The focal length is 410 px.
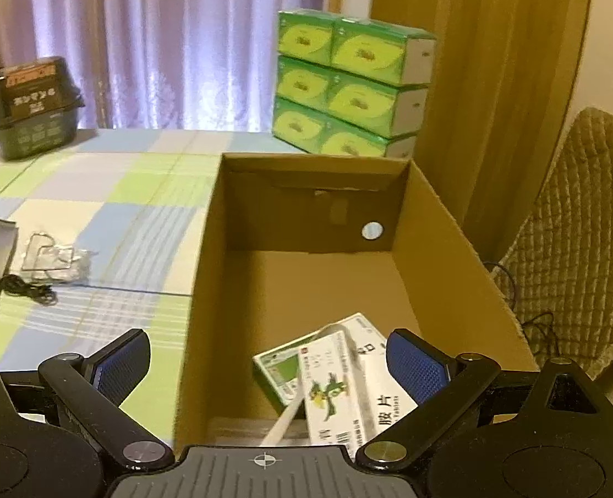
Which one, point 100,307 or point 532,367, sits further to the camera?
point 100,307

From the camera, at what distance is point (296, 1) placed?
1.330 m

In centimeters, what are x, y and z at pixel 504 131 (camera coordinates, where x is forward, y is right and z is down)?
(82.0, 44.6, -25.4)

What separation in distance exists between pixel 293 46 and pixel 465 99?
1.222 feet

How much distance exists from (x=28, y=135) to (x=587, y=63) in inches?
45.85

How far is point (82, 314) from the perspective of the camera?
15.29 inches

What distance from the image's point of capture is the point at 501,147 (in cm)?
84.3

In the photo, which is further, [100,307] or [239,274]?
[239,274]

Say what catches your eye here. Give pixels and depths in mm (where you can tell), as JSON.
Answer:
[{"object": "dark green basket", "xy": [31, 115], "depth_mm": 600}, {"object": "quilted chair", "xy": [595, 239], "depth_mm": 636}, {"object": "open cardboard box", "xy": [432, 244], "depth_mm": 394}, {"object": "black cable", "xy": [31, 288]}]

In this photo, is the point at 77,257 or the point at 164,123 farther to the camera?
the point at 164,123

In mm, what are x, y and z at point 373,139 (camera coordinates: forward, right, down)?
(617, 105, -167)

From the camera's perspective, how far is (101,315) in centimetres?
39.2

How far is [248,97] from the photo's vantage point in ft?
5.159

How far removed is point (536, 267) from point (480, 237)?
0.207 m

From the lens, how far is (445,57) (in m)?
0.713

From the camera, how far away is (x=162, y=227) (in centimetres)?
52.3

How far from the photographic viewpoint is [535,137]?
2.725 ft

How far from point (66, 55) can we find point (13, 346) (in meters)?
1.464
